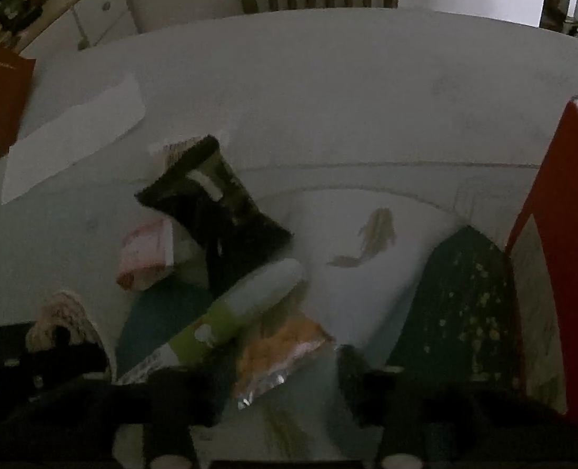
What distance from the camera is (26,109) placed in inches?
16.37

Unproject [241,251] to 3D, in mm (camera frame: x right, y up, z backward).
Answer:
(-26, -9, -216)

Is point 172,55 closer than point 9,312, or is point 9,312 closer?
point 9,312

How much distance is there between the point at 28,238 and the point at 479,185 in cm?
34.2

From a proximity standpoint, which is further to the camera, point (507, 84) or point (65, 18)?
point (65, 18)

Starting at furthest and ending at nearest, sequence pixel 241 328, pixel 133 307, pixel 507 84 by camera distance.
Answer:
1. pixel 507 84
2. pixel 133 307
3. pixel 241 328

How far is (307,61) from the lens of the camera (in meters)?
0.357

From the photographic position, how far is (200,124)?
315 millimetres

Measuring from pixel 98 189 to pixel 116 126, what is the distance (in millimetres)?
83

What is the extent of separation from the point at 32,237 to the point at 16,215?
4.5 centimetres

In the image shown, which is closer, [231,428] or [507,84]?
[231,428]

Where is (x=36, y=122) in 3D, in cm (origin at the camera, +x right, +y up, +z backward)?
(-29.8, 13.8, -38.4)

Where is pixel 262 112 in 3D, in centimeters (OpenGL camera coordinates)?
(-2.1, 10.1, -31.3)

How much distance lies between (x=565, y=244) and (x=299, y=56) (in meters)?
0.313

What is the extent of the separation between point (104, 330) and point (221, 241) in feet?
0.296

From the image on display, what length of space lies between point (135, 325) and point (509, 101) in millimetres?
343

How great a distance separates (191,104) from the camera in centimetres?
33.6

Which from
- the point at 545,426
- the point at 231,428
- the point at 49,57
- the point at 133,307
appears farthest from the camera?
the point at 49,57

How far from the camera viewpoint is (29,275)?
24.5 cm

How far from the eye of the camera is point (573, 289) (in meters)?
0.123

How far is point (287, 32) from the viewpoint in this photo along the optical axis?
0.404m

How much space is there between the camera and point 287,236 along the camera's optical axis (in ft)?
0.752

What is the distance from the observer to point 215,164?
21.7cm
